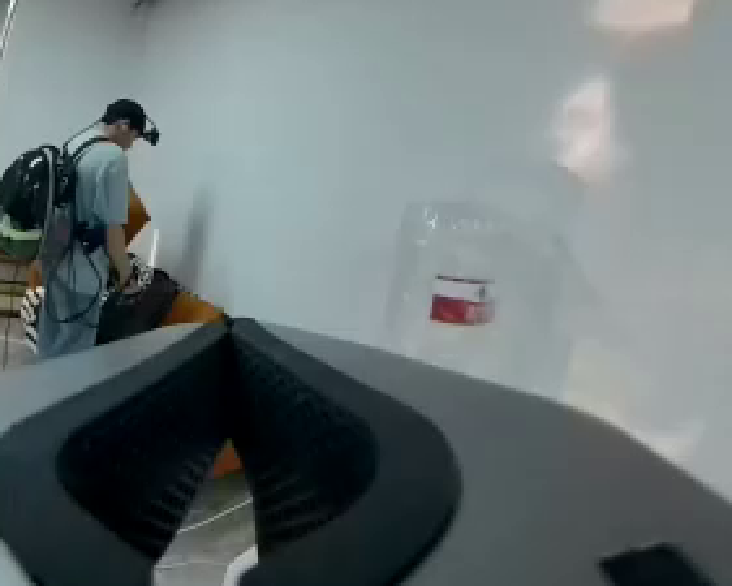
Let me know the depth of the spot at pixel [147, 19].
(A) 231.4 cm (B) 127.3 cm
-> (A) 231.4 cm
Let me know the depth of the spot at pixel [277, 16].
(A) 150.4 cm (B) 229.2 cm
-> (A) 150.4 cm
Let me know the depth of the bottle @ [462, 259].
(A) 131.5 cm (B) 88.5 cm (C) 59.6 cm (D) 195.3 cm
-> (B) 88.5 cm
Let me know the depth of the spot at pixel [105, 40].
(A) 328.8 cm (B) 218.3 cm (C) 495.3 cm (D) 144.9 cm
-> (B) 218.3 cm
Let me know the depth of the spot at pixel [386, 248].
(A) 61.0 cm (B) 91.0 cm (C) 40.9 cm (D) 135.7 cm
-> (D) 135.7 cm
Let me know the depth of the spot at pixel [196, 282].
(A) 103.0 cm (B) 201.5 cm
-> (B) 201.5 cm
